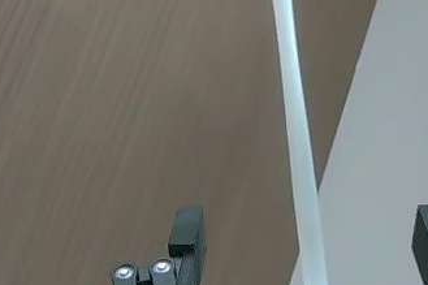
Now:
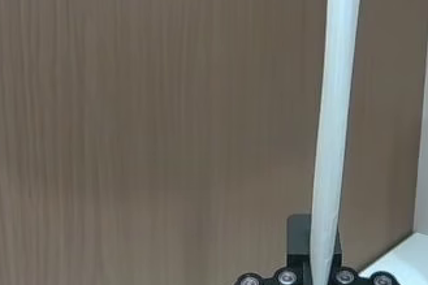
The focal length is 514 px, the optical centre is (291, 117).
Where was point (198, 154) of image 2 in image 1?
[72, 270]
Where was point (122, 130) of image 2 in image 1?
[10, 231]
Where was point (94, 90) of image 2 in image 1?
out of view
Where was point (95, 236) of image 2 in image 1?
out of view
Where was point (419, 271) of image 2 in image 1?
out of view
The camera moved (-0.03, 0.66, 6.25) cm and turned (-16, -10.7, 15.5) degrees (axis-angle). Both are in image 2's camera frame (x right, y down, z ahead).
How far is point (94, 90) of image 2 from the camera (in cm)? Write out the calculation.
Same point in image 1: out of view, so can't triangulate
Depth by eye ≈ 34.2 cm
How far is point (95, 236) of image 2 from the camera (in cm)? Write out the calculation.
Same point in image 1: out of view, so can't triangulate
Depth by eye ≈ 35.9 cm
